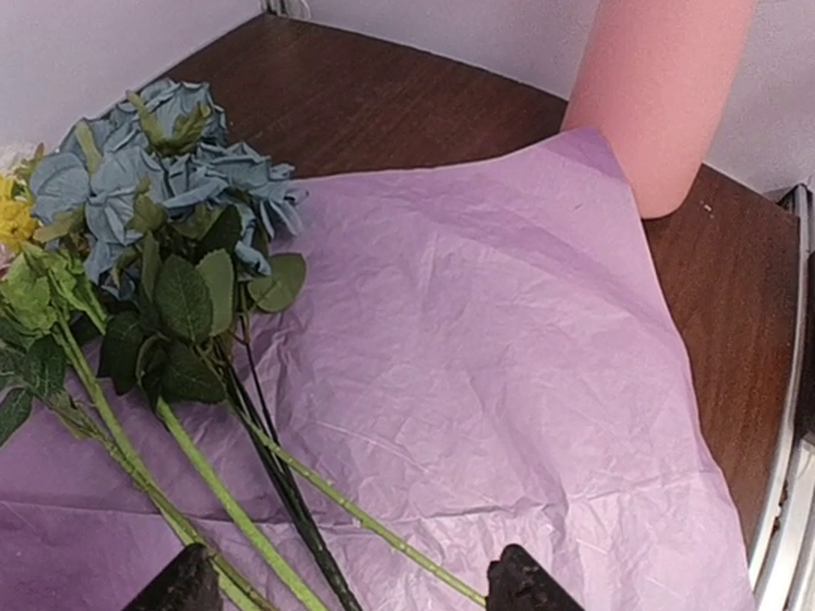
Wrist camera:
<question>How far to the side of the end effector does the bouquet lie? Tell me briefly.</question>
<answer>For the bouquet: 130 millimetres to the left.</answer>
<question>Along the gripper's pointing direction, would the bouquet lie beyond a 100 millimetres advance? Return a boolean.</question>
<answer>true</answer>
